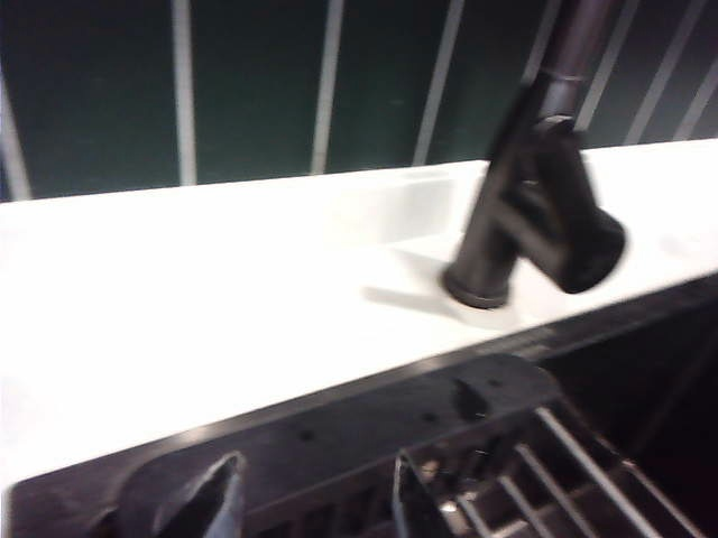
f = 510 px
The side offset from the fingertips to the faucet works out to 10.3 cm right.
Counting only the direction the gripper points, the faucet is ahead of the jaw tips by 14.7 cm.
